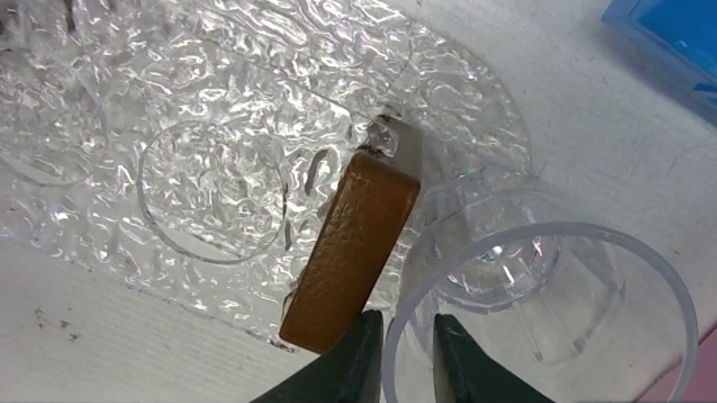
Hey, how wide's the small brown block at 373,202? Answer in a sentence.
That'd be about 18 mm.
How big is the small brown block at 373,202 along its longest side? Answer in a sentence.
It's 55 mm long.
